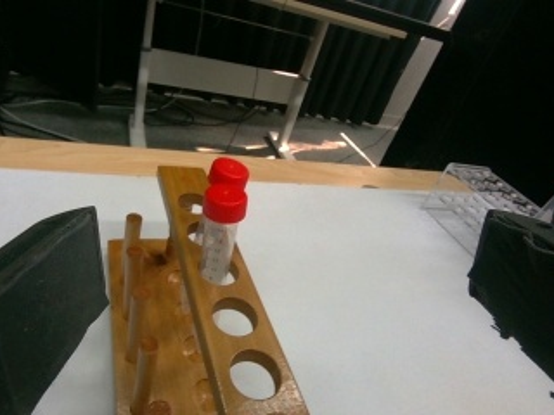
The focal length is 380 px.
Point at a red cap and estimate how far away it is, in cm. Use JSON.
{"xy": [227, 199], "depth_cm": 17.6}
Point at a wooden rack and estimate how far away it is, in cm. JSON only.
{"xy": [175, 351], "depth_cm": 23.4}
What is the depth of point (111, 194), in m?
0.37
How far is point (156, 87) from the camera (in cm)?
212.2
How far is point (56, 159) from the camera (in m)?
0.42
